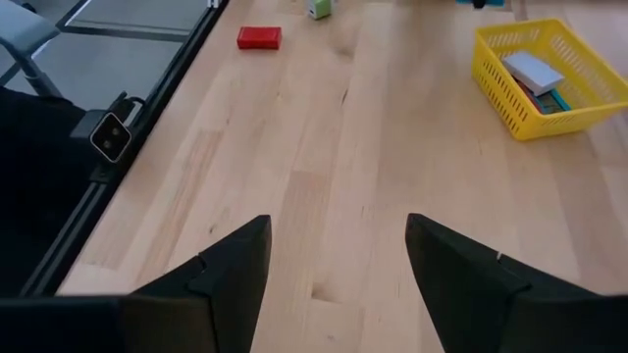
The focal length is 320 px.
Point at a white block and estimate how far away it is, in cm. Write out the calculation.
Position in the image: (528, 69)
Edge pixels: (513, 53), (552, 88)
Size in the image = √((552 - 513)² + (88 - 53)²) = 52 px
Actual size ≈ 6.4 cm
Distance = focal length × actual size / size in the image = 320 × 6.4 / 52 = 39.4 cm
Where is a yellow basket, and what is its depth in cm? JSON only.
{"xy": [592, 88], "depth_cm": 36.3}
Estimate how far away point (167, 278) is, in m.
0.06
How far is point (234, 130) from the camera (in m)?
0.39
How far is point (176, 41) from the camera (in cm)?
188.2
